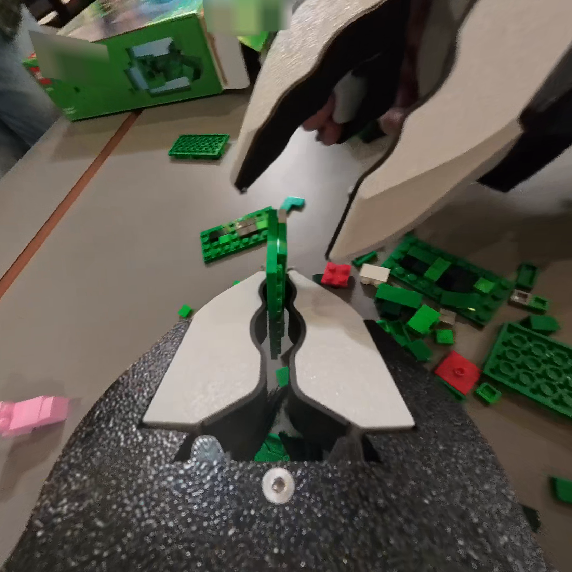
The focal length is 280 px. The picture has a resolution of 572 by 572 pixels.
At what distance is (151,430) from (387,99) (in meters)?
0.161

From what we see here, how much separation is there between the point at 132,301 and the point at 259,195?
13.7 centimetres

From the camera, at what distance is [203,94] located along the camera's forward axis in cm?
35.3

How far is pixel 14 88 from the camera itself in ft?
1.682

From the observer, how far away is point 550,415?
5.03 inches

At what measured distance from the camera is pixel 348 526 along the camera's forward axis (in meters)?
0.044

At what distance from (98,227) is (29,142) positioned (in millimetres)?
572

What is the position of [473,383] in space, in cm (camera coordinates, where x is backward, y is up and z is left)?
(-13.9, -4.9, -9.2)

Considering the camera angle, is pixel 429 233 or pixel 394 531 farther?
pixel 429 233

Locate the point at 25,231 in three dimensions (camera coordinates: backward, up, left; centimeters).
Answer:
(-29.3, 5.9, 28.8)

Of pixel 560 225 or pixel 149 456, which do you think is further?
pixel 560 225

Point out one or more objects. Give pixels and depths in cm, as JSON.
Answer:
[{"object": "red brick", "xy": [336, 274], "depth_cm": 18.0}, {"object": "pink Lego pig", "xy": [23, 415], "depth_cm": 16.2}, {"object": "partly built green plate", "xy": [235, 238], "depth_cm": 21.7}, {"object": "green set box", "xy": [131, 69], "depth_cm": 33.8}, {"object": "large green plate", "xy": [547, 371], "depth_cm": 13.1}, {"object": "small green plate", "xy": [199, 145], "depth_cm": 29.4}]

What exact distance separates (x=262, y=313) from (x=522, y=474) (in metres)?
0.131

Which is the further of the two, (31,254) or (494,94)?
(31,254)

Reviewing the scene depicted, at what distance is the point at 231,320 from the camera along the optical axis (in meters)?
0.093

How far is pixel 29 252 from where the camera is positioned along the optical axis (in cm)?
27.2

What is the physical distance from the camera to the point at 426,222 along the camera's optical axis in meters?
0.194

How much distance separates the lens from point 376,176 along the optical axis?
78 millimetres
